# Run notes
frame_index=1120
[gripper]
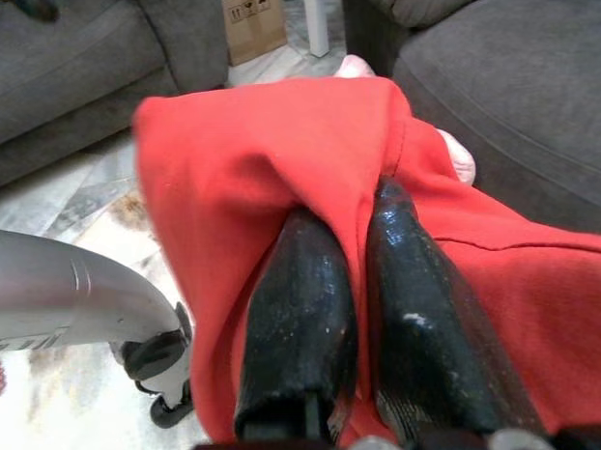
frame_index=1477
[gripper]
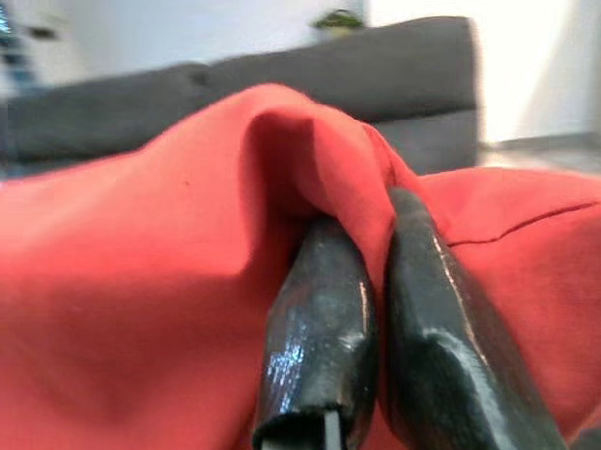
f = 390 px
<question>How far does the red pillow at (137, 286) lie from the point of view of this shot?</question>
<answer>2.8 inches</answer>
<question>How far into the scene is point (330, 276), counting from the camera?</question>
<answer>2.3 inches</answer>
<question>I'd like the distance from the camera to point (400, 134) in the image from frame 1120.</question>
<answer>4.2 inches</answer>
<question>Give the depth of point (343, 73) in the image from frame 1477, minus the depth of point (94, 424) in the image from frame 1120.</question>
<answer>5.7 inches</answer>
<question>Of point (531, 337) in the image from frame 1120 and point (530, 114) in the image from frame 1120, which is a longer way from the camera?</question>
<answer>point (530, 114) in the image from frame 1120</answer>
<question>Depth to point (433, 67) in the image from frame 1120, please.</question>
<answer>24.6 inches</answer>
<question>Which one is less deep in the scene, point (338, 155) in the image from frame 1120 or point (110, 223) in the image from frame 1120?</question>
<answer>point (338, 155) in the image from frame 1120</answer>
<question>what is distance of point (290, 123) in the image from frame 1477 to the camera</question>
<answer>2.7 inches</answer>
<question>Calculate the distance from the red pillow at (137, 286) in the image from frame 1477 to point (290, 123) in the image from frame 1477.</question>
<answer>1.6 inches</answer>
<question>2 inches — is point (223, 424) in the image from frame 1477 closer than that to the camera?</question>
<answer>no</answer>
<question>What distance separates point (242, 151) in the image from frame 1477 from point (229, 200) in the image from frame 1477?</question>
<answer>0.4 inches</answer>
